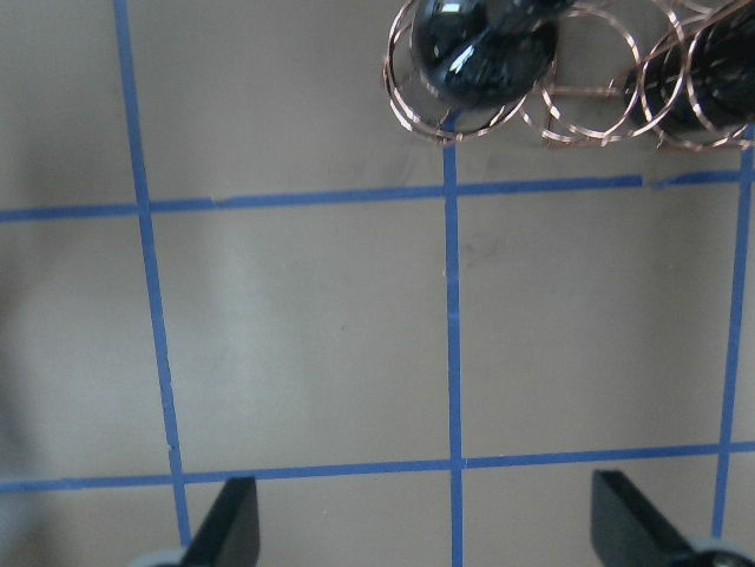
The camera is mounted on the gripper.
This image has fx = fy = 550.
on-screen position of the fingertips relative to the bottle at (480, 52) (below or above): below
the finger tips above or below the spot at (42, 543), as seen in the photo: above
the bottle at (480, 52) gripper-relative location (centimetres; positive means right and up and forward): 3.4, 15.5, 10.3
